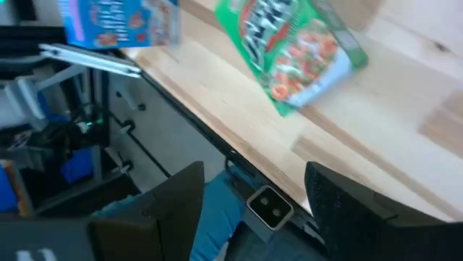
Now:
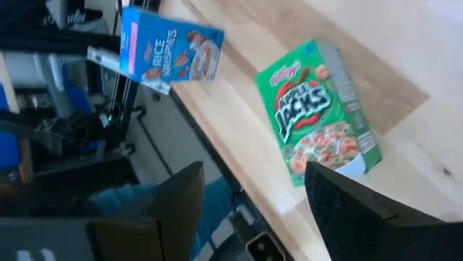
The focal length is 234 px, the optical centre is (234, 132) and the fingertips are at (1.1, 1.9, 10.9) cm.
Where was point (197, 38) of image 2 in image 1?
out of view
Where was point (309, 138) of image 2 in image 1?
[284, 54]
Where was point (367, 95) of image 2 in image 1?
out of view
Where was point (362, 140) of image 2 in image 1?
[341, 36]
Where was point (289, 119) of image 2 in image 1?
[257, 41]
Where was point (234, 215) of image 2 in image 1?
[229, 177]
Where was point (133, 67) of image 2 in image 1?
[82, 34]
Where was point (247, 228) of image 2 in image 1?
[246, 188]
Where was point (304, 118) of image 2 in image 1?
[274, 34]
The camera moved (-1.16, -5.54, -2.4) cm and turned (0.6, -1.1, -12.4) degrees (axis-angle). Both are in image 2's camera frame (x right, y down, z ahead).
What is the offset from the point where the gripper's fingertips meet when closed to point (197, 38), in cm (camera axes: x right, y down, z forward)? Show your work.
In image 1: out of view, so can't triangulate
Depth by eye ~ 29.6 cm
Right of the camera ~ -4.8 cm
Down from the camera ~ -12.0 cm
From the fingertips = (right, down, depth) - fingertips = (-4.8, -12.0, 29.6) - (1.1, 1.9, 10.9) = (-5.9, -13.9, 18.7) cm
Would the fingertips close on that exact spot? no
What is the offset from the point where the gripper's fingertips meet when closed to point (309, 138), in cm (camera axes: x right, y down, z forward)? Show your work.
In image 1: (284, 54)
Lens distortion: small
Corrected for the turn = (284, 54) rotated by (-0.6, 1.1, 12.4) degrees = (304, 69)
Shift in y = 69 - 138 = -69 px
Pixels from centre = 69 - 132 = -63 px
Depth = (focal length * move down - pixels from centre * move ahead) / shift = (234 * (-5.54) - (-63) * (-2.4)) / (-69) = (-1296.36 - 151.2) / (-69) = -1447.56 / (-69) = 21.0 cm
Right of the camera = (x - centre x) * depth / focal length = (309 - 234) * 21.0 / 234 = 6.7 cm
Down from the camera = (y - centre y) * depth / focal length = (138 - 132) * 21.0 / 234 = 0.5 cm
From the fingertips = (right, down, depth) - fingertips = (6.7, 0.5, 21.0) - (1.1, 1.9, 10.9) = (5.6, -1.4, 10.1) cm
Would the fingertips close on that exact spot? no
